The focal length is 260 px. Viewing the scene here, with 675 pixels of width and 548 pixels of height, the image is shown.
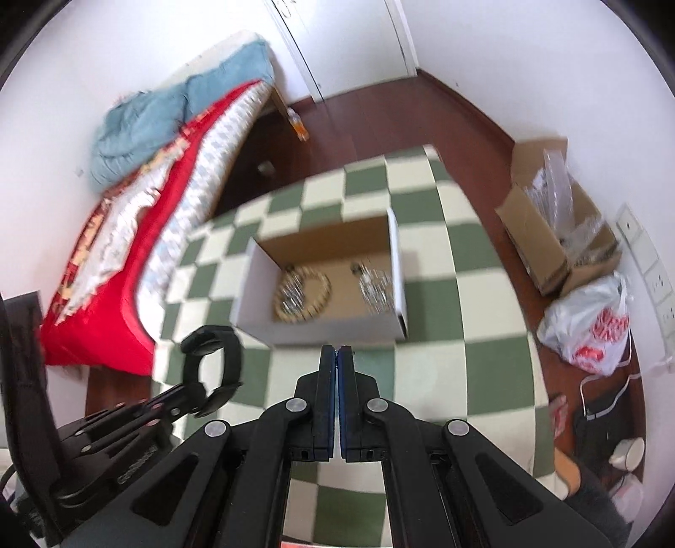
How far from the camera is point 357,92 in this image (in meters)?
1.725

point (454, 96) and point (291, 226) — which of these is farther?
point (454, 96)

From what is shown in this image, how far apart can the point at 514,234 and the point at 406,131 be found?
2.987 feet

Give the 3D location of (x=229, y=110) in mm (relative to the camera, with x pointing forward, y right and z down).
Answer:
(1016, -536, -893)

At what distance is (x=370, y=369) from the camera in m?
0.270

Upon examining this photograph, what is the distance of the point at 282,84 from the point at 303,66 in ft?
0.824

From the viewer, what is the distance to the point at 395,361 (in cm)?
26.5

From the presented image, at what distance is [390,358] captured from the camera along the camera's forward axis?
269 mm

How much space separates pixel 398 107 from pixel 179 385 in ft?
5.961

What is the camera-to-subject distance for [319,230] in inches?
12.10

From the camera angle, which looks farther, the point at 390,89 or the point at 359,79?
the point at 359,79

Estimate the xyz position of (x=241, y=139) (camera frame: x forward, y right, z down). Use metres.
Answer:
(0.945, -0.409, -0.635)

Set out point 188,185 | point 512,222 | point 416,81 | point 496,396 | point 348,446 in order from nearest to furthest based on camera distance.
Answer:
point 348,446 < point 496,396 < point 512,222 < point 188,185 < point 416,81

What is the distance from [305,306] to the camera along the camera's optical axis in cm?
33.4

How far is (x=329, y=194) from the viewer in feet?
1.410

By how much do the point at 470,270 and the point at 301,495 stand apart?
328 millimetres

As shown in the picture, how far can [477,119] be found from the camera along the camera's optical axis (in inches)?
42.55
